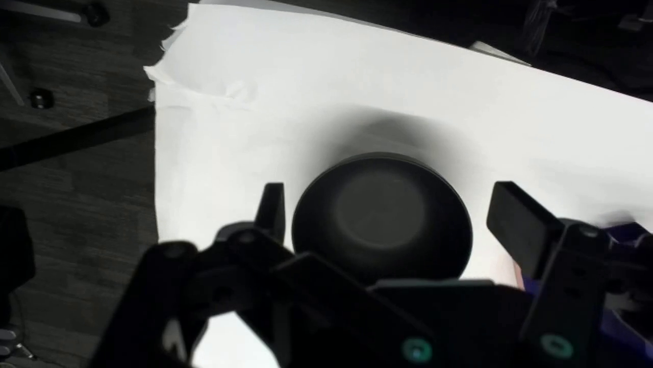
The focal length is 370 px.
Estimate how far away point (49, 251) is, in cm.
162.1
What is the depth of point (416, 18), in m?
1.065
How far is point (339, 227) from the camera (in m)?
0.434
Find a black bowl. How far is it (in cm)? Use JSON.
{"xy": [381, 217], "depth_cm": 43.0}
